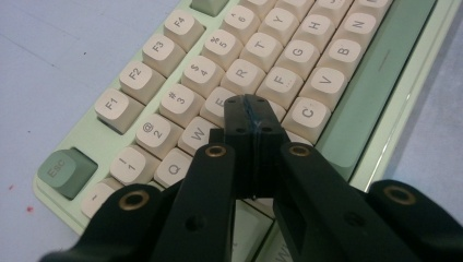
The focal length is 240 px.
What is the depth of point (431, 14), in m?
0.123
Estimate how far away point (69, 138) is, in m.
0.122
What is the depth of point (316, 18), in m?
0.124
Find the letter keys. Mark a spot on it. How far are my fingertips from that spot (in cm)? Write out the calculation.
Where the fingertips would meet: at (242, 121), depth ≈ 10.8 cm
Letter keys: at (284, 71), depth ≈ 11.5 cm
Ahead = object depth - fingertip depth = 11.5 - 10.8 = 0.7 cm
Right of the fingertips ≈ 2.1 cm
Down from the fingertips ≈ -2.4 cm
Distance = √(ahead² + right² + down²) = √(0.7² + 2.1² + (-2.4)²) = 3.3 cm
